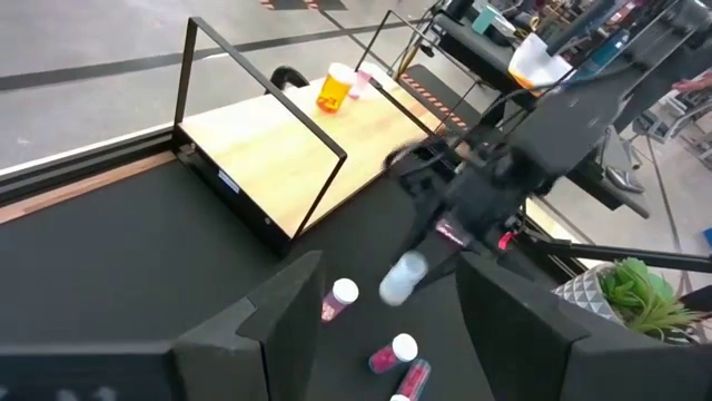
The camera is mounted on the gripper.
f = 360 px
Fingertips to the white bottle: how far? Tell me briefly.
approx 26.9cm
Fingertips to the cap at (404, 344): how far? Tell me briefly.
approx 28.5cm
